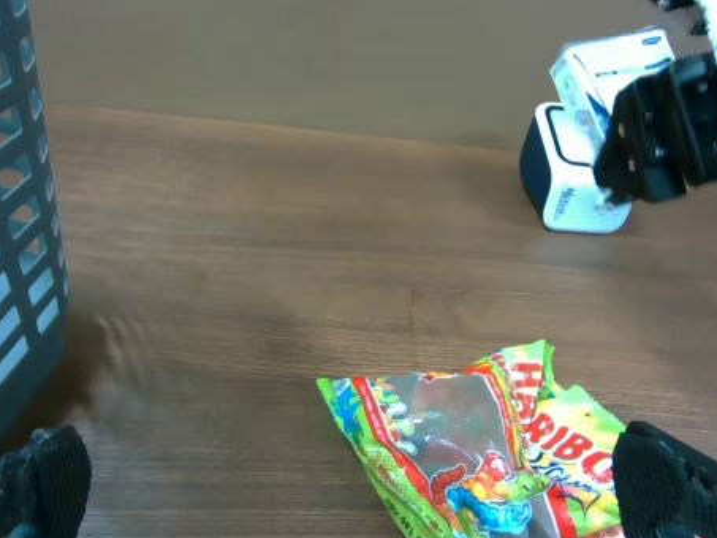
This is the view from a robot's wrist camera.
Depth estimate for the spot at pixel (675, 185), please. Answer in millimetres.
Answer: Roughly 269 millimetres.
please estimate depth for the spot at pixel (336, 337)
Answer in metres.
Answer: Approximately 0.368 metres.
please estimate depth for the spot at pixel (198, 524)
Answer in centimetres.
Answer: Approximately 25.8 centimetres.
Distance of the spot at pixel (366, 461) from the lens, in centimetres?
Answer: It's roughly 26.8 centimetres from the lens.
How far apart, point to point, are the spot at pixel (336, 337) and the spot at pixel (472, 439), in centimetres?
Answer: Somewhere around 13.1 centimetres.
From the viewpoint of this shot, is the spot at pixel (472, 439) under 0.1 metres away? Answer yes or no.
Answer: no
